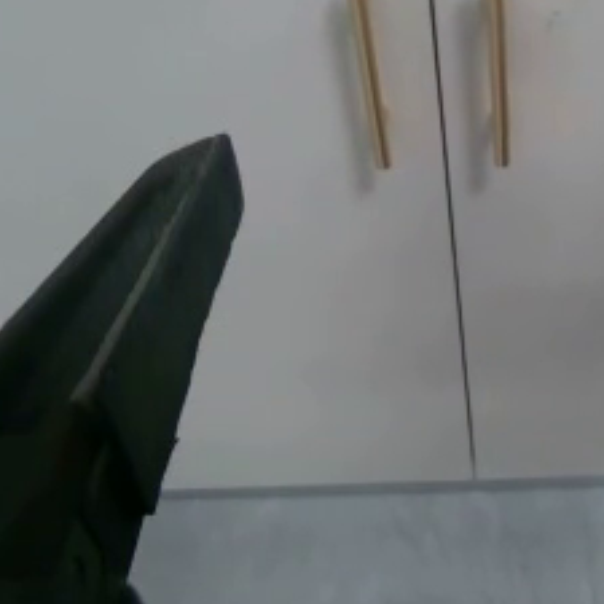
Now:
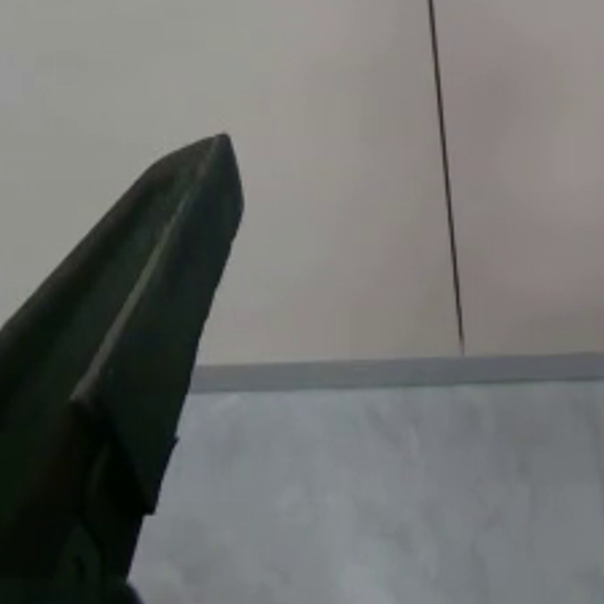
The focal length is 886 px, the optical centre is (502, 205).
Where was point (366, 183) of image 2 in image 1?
[396, 359]
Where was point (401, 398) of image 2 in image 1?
[419, 501]
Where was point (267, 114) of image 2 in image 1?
[316, 313]
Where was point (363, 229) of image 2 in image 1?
[392, 390]
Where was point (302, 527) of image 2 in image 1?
out of view
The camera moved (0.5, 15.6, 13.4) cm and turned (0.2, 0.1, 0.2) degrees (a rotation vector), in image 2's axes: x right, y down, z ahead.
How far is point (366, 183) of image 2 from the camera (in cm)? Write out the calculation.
Match in image 1: (396, 359)
Lens distortion: small
Without the rotation = (396, 359) rotated by (-0.2, -0.1, -0.2) degrees = (395, 363)
Parallax in y = 363 - 183 = 180 px
Pixels from centre = 363 - 205 = 158 px
Depth = (focal length · move down - pixels from centre · move ahead) / parallax = (886 · 15.6 - 158 · 13.4) / 180 = (13821.6 - 2117.2) / 180 = 11704.4 / 180 = 65.0 cm
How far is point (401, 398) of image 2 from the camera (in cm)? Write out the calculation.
Match in image 1: (419, 501)
Lens distortion: small
Without the rotation = (419, 501) rotated by (-0.2, -0.1, -0.2) degrees = (418, 505)
Parallax in y = 505 - 398 = 107 px
Pixels from centre = 505 - 205 = 300 px
Depth = (focal length · move down - pixels from centre · move ahead) / parallax = (886 · 15.6 - 300 · 13.4) / 107 = (13821.6 - 4020) / 107 = 9801.6 / 107 = 91.6 cm
